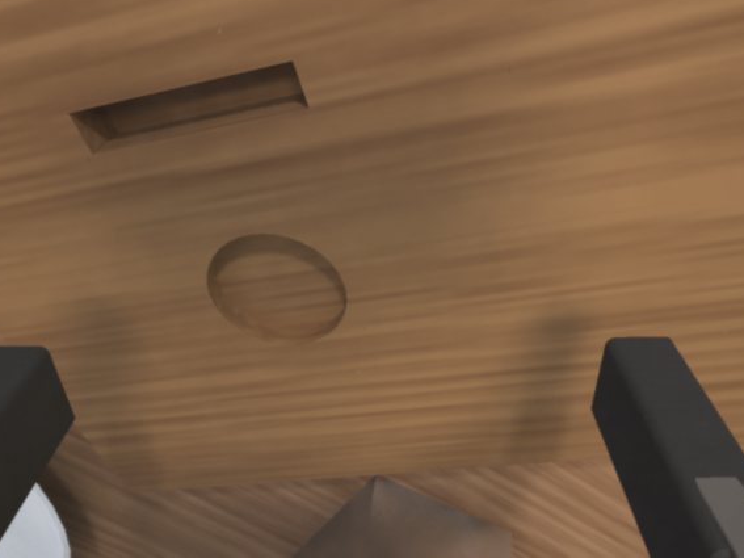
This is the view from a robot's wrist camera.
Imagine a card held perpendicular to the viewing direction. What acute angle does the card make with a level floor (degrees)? 39°
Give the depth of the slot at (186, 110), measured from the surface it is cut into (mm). 10mm
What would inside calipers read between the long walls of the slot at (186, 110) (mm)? 8mm
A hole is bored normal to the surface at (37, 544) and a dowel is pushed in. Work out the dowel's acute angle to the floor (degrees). 65°
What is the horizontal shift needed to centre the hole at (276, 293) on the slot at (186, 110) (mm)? 42mm
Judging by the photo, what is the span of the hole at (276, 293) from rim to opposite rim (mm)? 30mm
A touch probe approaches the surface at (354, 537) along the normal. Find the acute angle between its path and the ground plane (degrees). 0°
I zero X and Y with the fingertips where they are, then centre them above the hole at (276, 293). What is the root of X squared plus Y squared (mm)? 21mm
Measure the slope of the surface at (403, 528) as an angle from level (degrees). 90°
